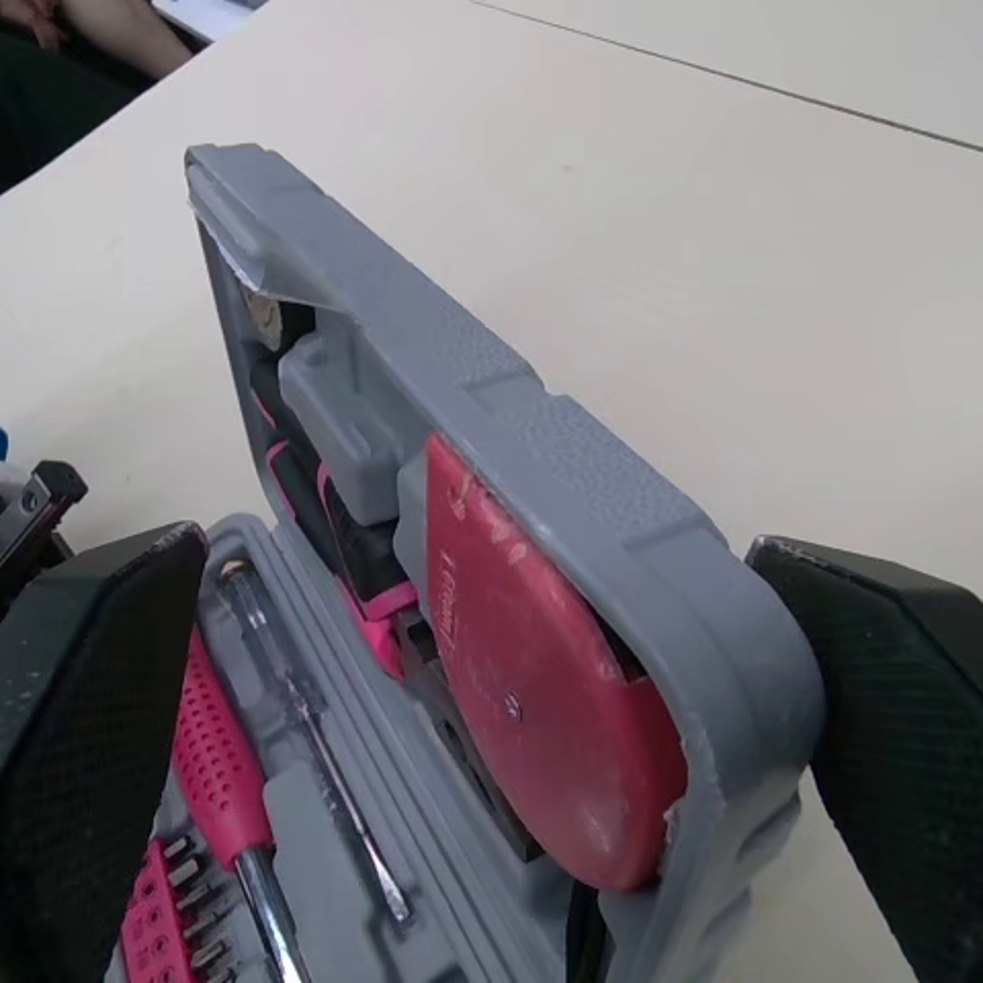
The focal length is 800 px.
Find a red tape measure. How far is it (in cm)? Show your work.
Position in the image: (553, 676)
Edges: (426, 503), (658, 862)
Apparent size = sqrt((658 - 426)^2 + (862 - 503)^2) = 427 px
Physical size ≈ 4.9 cm
Depth = focal length * physical size / apparent size = 800 * 4.9 / 427 = 9.2 cm
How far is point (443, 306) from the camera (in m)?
0.110
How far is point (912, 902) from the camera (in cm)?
6.9
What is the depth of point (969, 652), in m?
0.064
